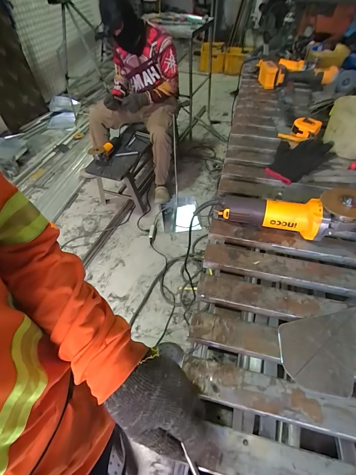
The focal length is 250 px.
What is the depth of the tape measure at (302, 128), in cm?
80.0
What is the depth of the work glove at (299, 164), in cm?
70.3
